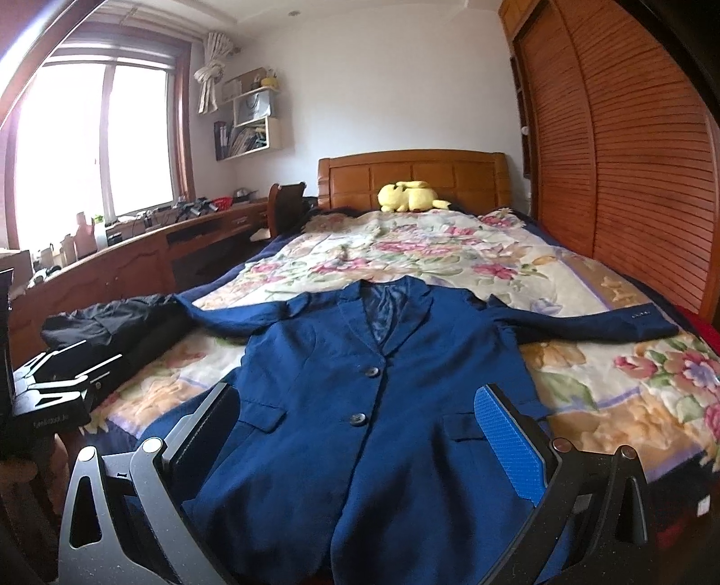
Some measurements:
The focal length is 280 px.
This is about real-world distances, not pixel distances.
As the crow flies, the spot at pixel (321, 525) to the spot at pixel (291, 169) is 2.46 m.
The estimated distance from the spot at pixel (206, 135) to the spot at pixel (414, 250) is 2.06 m.
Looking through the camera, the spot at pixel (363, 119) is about 1.85 m away.
